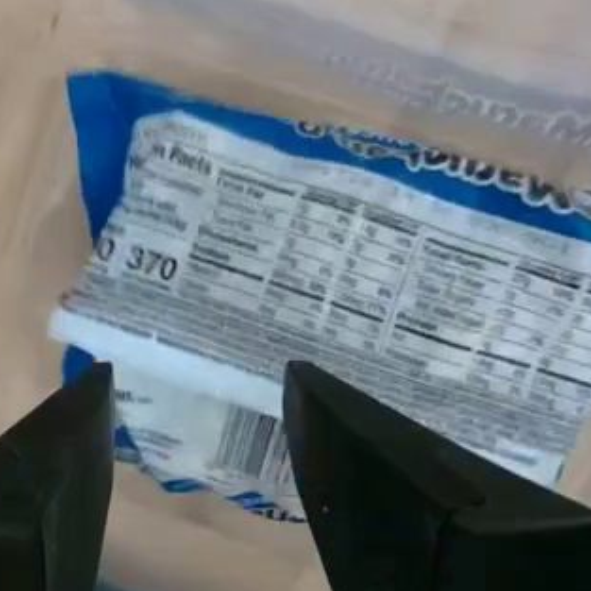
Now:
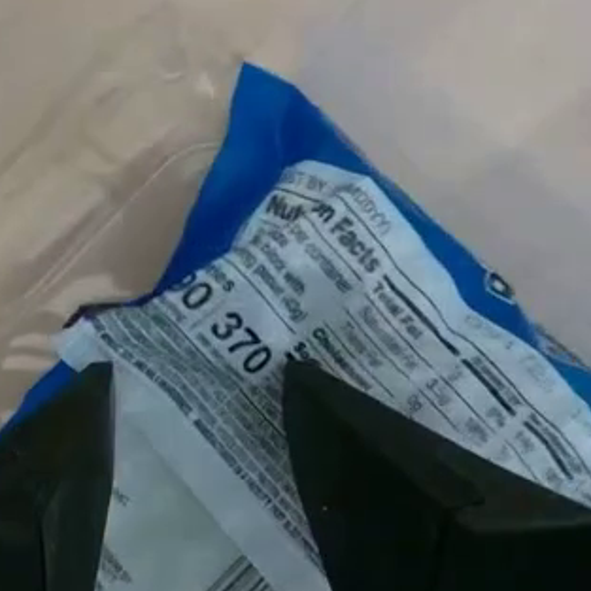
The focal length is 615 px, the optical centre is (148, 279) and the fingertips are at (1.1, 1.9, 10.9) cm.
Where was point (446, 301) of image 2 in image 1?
[271, 162]
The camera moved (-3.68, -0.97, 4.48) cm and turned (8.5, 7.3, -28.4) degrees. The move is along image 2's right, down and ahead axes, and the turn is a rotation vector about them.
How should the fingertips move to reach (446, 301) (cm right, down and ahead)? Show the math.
Match in image 1: (271, 162)
Lens distortion: small
With the camera's turn undone = (271, 162) rotated by (-8.5, -7.3, 28.4) degrees = (211, 304)
Disparity in x = 211 - 446 = -235 px
Pixels from centre = 211 - 148 = 63 px
Depth = (focal length · move right - pixels from centre · move ahead) / disparity = (615 · (-3.68) - 63 · 4.48) / (-235) = (-2263.2 - 282.24) / (-235) = -2545.44 / (-235) = 10.8 cm
Right of the camera = (x - centre x) · depth / focal length = (446 - 148) · 10.8 / 615 = 5.2 cm
Down from the camera = (y - centre y) · depth / focal length = (301 - 279) · 10.8 / 615 = 0.4 cm
From the fingertips = (right, down, depth) - fingertips = (5.2, 0.4, 10.8) - (1.1, 1.9, 10.9) = (4.1, -1.5, -0.1) cm
Between the fingers? maybe
